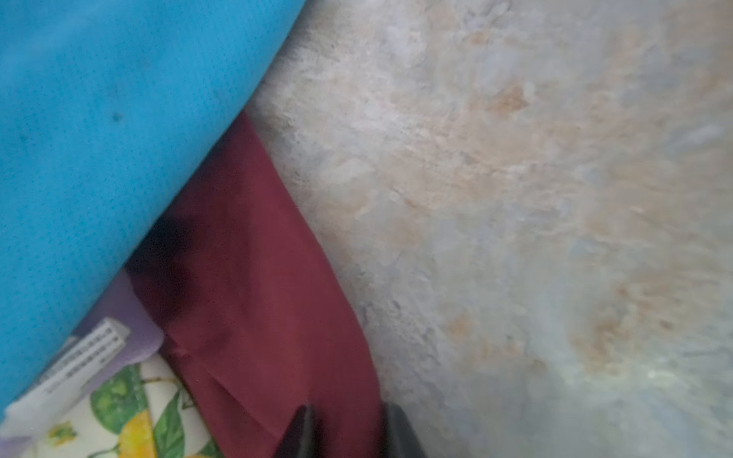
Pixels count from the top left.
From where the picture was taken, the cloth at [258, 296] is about 4 in away.
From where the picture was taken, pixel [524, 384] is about 4 in away.
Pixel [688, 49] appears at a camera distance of 3 in.
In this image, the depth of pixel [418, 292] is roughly 4 in.
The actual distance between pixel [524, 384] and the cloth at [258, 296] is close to 3 in.
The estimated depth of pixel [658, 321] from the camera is 3 in.
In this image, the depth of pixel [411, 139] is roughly 4 in.
